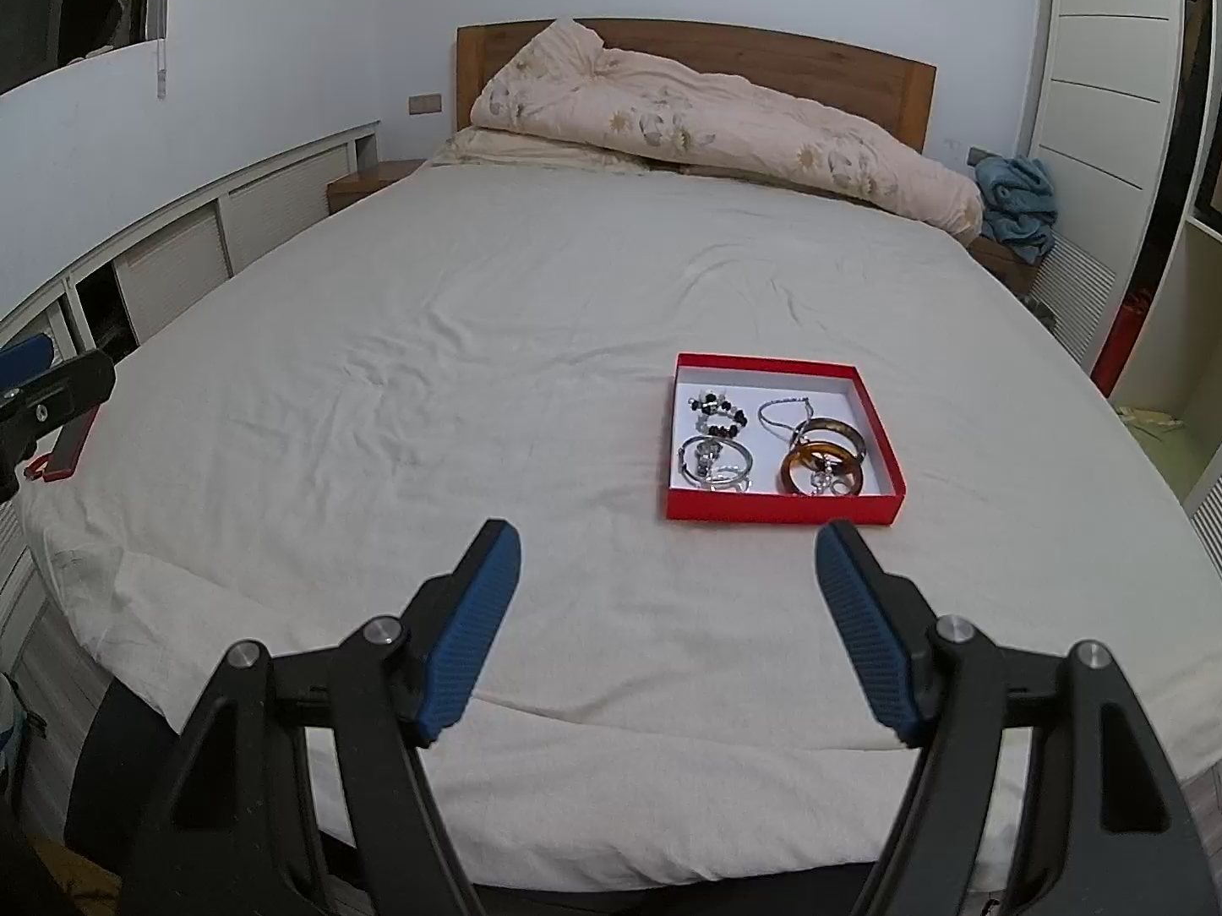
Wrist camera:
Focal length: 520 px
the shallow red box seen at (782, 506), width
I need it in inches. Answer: 8.6 inches
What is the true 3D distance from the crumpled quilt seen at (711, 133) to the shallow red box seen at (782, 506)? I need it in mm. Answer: Roughly 1276 millimetres.
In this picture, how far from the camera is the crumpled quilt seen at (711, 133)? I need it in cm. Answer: That's 137.4 centimetres.
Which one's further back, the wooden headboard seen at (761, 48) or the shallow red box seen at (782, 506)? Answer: The wooden headboard, it's more distant.
